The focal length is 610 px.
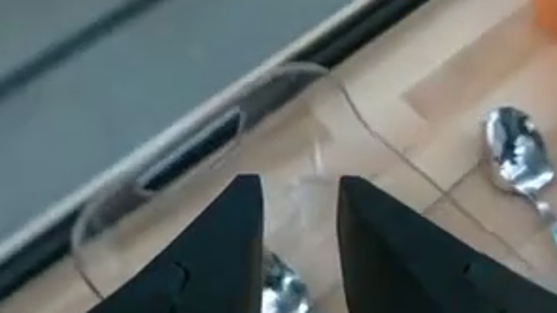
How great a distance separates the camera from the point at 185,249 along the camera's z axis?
0.076 m

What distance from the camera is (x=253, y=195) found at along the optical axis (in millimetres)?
98

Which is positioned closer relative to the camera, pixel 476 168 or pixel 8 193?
pixel 476 168

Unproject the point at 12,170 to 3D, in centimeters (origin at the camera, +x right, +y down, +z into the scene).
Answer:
(-67.4, 3.5, 152.1)

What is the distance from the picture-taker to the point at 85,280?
0.417m

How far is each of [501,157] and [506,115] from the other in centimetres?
2.8

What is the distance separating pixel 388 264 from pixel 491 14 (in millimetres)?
443

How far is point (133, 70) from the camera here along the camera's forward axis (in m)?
1.624

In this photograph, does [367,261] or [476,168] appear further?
[476,168]

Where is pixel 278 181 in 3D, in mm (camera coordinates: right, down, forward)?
(-1, 17, 431)

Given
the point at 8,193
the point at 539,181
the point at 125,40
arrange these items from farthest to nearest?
1. the point at 125,40
2. the point at 8,193
3. the point at 539,181

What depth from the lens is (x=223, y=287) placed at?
2.62 inches

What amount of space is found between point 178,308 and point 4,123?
170.4 centimetres

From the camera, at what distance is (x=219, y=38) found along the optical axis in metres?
1.636

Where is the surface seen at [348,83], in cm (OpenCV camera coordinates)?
(5.2, -5.6, 46.3)

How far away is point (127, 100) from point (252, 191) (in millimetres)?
1535

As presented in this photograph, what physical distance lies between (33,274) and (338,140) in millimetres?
232

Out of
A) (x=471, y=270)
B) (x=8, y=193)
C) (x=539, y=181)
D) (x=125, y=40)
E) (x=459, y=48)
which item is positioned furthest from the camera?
(x=125, y=40)

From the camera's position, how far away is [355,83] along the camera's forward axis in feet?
1.514

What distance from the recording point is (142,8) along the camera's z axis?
174.3 cm

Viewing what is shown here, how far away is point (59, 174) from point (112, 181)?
1133mm

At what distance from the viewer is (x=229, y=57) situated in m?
1.595

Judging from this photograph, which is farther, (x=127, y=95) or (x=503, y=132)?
(x=127, y=95)
